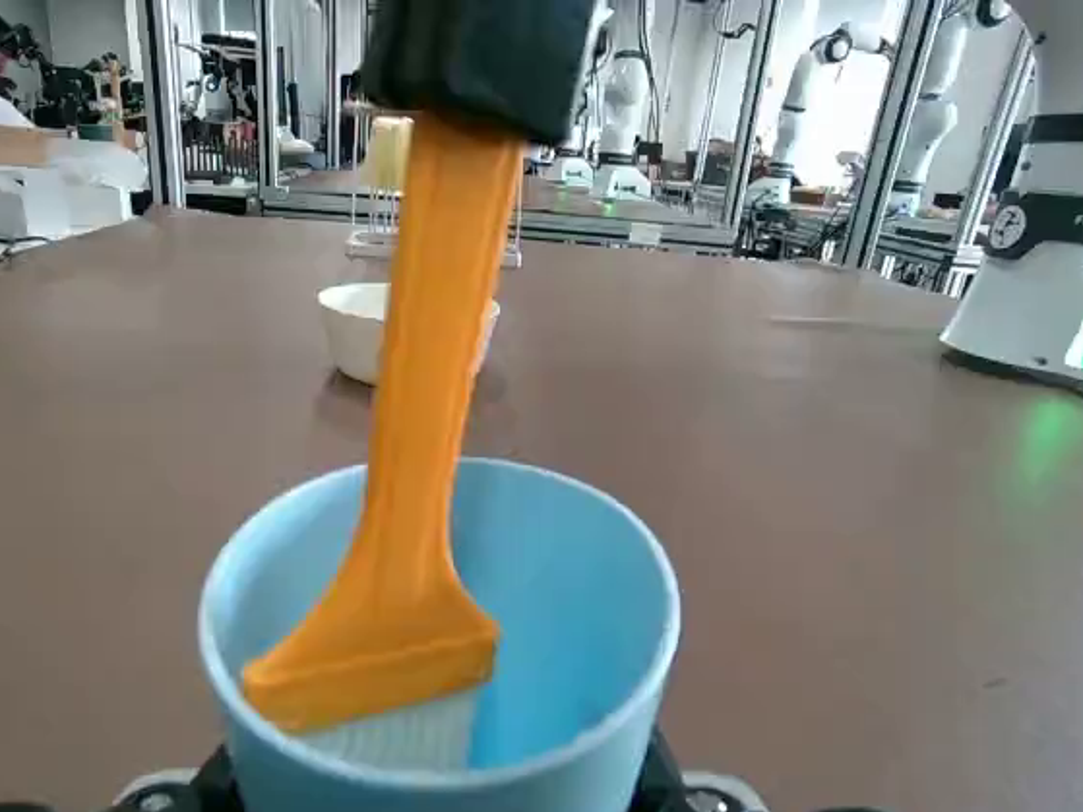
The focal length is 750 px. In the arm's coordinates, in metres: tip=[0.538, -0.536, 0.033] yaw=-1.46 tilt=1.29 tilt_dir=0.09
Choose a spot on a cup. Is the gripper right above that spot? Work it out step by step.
Cup: pixel (541, 650)
Spot straight below the gripper: (455, 719)
Gap right in the image ≈ 0.015 m
Gap up in the image ≈ -0.007 m, after correcting for the viewing angle (in raw pixels, the point is above the landing spot)
Image right, in the arm's axes = (cos(yaw), sin(yaw)) = (cos(-1.46), sin(-1.46)) = (0.111, -0.994)
Image up, in the arm's axes = (-sin(yaw), cos(yaw)) = (0.994, 0.111)
Move = gap right × image right + gap up × image up = 0.015 × (0.111, -0.994) + (-0.007) × (0.994, 0.111) = (-0.005, -0.016) m
New position = tip + move = (0.538, -0.536) + (-0.005, -0.016) = (0.533, -0.552) m
Length of the move = √((-0.005)² + (-0.016)²) = 0.017 m
Lined up (within 0.02 m)? 0.017 < 0.02, so yes
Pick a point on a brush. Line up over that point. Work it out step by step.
Brush: pixel (417, 487)
Spot straight below the gripper: (455, 719)
Gap right in the image ≈ -0.007 m
Gap up in the image ≈ -0.033 m, after correcting for the viewing angle (in raw pixels, the point is above the landing spot)
Image right, in the arm's axes = (cos(yaw), sin(yaw)) = (cos(-1.46), sin(-1.46)) = (0.111, -0.994)
Image up, in the arm's axes = (-sin(yaw), cos(yaw)) = (0.994, 0.111)
Move = gap right × image right + gap up × image up = -0.007 × (0.111, -0.994) + (-0.033) × (0.994, 0.111) = (-0.034, 0.003) m
New position = tip + move = (0.538, -0.536) + (-0.034, 0.003) = (0.504, -0.533) m
Length of the move = √((-0.034)² + 0.003²) = 0.034 m
Lined up already (within 0.02 m)? 0.034 ≥ 0.02, so no
